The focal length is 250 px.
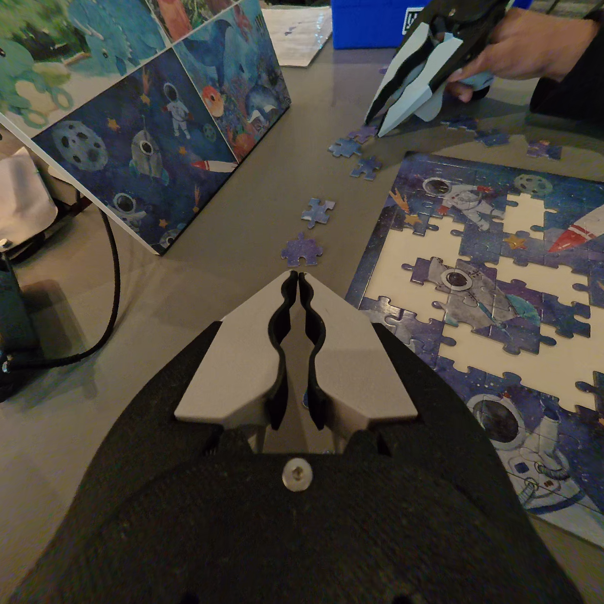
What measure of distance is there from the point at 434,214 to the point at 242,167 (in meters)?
0.224

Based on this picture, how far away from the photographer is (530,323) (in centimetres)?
18.6

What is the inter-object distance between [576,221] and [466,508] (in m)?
0.303

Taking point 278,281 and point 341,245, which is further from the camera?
point 341,245

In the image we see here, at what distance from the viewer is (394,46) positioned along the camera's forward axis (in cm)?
43.4

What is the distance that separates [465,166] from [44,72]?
1.189 feet

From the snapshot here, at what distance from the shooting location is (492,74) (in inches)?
11.97

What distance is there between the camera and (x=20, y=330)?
18.1 cm

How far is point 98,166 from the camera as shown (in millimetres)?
195

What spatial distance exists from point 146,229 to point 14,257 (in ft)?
0.495

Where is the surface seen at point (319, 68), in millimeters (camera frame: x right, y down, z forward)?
(28, -388, 421)

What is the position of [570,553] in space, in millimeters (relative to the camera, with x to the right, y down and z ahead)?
(136, 127, 128)

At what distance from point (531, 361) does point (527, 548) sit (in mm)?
176

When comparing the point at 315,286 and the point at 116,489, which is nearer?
the point at 116,489

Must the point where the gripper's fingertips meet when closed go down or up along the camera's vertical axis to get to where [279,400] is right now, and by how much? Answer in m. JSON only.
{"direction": "down", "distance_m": 0.042}

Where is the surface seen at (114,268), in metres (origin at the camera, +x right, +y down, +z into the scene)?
(-0.165, -0.029, 0.224)

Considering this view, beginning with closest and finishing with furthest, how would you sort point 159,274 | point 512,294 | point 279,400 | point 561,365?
point 279,400, point 561,365, point 512,294, point 159,274

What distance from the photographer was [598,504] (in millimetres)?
136

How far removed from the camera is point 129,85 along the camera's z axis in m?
0.204

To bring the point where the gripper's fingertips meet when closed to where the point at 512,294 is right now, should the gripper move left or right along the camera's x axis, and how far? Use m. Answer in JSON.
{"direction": "right", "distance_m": 0.165}

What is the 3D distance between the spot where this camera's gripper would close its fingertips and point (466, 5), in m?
0.326

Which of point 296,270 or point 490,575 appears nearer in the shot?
point 490,575

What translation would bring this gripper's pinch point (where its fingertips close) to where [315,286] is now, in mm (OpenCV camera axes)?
(6, 7, -33)

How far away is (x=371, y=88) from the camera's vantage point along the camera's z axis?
0.375m

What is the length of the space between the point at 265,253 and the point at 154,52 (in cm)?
19.1

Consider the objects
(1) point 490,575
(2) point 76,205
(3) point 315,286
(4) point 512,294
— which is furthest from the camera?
(2) point 76,205

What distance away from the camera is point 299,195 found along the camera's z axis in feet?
0.907
